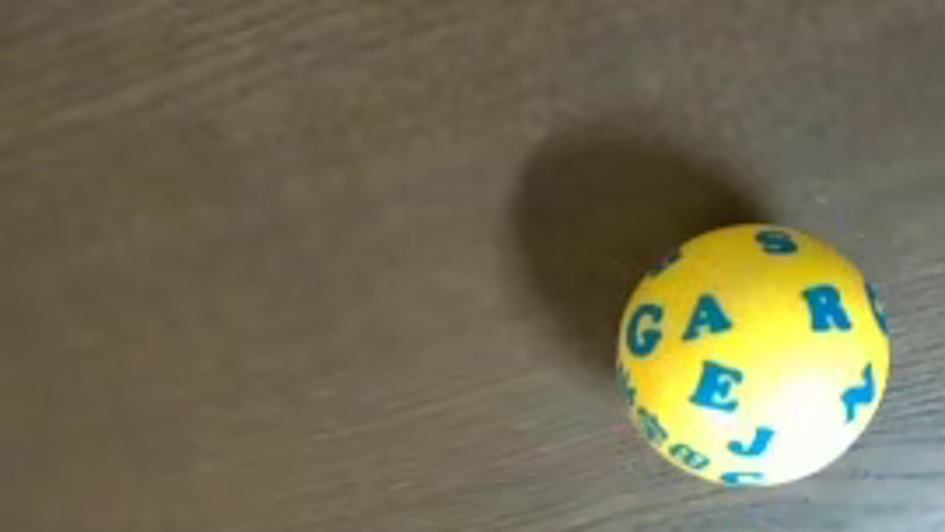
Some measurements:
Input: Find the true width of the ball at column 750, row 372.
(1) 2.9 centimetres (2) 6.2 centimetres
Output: 2
